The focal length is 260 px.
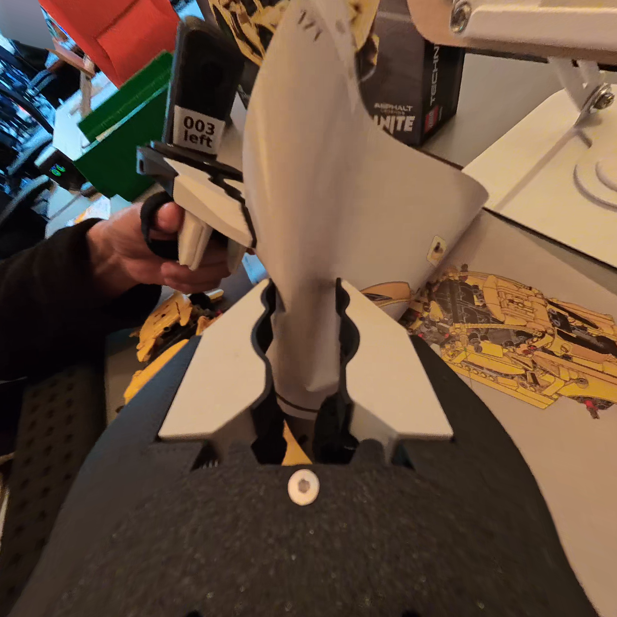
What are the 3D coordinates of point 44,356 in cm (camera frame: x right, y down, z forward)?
(-32.4, 5.9, 31.8)

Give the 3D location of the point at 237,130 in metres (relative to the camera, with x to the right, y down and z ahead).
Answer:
(-0.134, -0.337, 0.489)

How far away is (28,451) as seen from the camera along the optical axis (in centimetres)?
27.9

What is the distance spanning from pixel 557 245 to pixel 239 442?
0.264 metres

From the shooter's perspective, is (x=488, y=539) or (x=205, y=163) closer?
(x=488, y=539)

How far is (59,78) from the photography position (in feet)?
7.561

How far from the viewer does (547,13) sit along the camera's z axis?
0.114m

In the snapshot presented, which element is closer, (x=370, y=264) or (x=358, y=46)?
(x=370, y=264)

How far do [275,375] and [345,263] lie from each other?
0.072m

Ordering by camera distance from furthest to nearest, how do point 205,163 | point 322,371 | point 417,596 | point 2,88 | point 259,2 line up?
1. point 2,88
2. point 259,2
3. point 205,163
4. point 322,371
5. point 417,596

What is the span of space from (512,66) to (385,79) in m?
0.168

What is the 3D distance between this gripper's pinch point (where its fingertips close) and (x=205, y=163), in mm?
132

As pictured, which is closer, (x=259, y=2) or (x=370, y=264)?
(x=370, y=264)

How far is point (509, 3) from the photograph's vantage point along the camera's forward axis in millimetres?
127

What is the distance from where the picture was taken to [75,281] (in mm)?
271

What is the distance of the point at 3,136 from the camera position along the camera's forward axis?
3.065 meters

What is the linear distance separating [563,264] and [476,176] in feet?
0.387

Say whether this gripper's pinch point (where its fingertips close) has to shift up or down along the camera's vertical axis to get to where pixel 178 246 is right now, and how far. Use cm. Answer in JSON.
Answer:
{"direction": "up", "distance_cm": 3.2}

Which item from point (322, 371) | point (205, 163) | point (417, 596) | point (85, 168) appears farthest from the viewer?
point (85, 168)

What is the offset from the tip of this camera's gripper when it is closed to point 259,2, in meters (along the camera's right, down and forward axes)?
(-0.058, -0.347, 0.154)

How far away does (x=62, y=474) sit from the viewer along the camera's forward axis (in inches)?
10.03

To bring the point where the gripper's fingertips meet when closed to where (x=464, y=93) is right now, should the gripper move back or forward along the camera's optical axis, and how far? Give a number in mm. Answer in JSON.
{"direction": "forward", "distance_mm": 160}

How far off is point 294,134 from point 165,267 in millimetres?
164

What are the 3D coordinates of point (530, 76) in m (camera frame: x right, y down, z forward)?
(0.245, -0.255, 0.285)

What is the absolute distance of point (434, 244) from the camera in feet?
0.554

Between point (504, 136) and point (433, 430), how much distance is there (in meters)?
0.328

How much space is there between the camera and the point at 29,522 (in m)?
0.239
